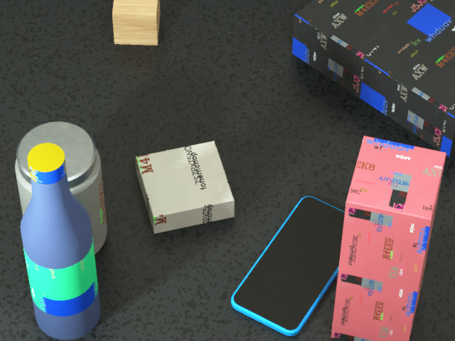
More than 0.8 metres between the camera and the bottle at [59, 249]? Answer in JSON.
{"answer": true}
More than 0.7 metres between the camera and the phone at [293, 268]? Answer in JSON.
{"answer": true}
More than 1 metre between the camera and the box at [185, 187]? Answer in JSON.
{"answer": true}
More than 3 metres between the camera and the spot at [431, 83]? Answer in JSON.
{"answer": false}
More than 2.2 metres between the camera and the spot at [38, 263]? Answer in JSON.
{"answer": false}
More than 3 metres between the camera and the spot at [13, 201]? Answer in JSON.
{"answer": false}
